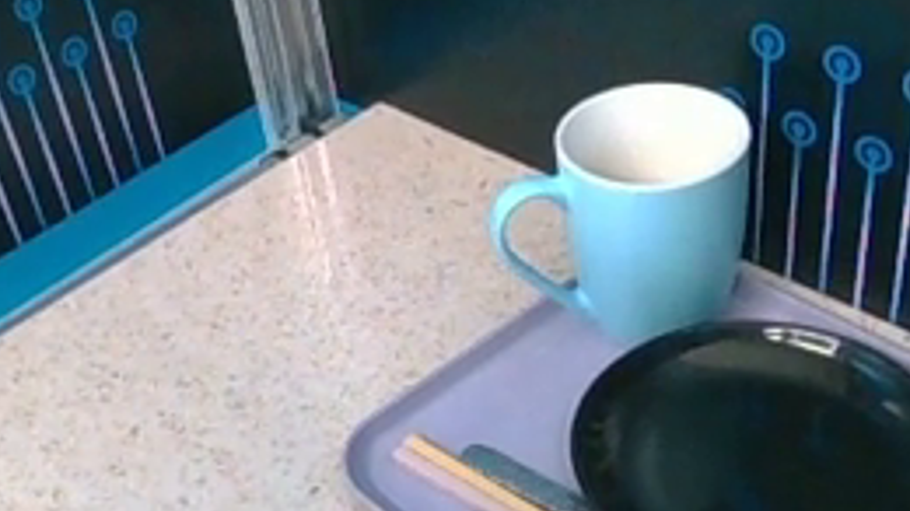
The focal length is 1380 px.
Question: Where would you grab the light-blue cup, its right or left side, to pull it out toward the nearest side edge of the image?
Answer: right

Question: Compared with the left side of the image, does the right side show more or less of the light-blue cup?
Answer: more

